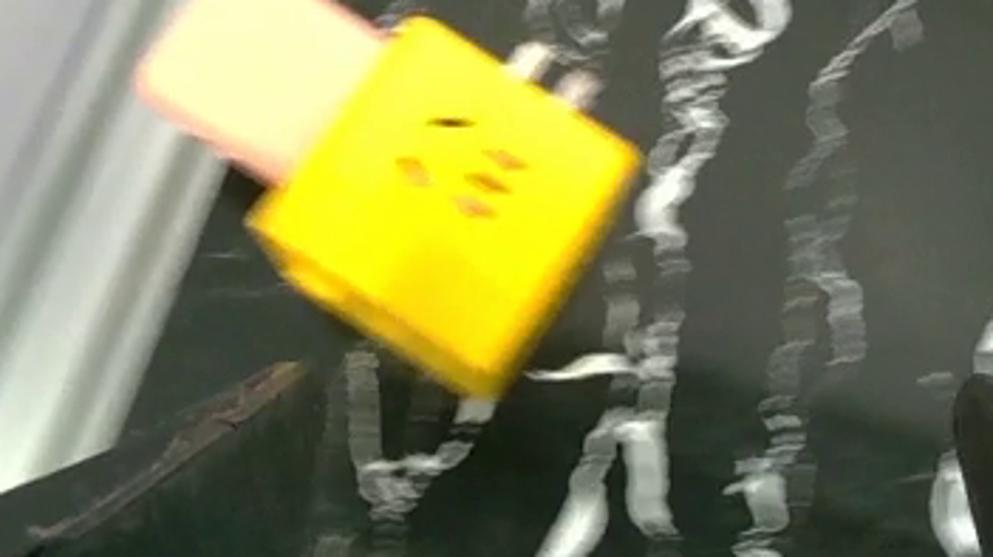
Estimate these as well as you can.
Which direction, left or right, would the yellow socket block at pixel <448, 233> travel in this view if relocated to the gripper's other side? Right.
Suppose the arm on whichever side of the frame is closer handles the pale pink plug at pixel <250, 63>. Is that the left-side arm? Yes.
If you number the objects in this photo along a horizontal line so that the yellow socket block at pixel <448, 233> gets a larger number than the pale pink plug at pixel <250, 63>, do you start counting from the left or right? Left.
